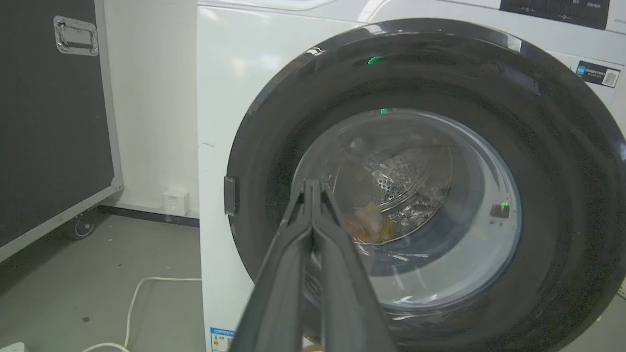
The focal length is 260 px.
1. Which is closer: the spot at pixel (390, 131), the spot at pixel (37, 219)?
The spot at pixel (390, 131).
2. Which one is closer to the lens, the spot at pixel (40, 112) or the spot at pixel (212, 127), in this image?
The spot at pixel (212, 127).
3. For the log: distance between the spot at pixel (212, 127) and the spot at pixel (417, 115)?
30.4 centimetres.
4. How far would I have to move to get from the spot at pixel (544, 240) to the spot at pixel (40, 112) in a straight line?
118.7 centimetres.
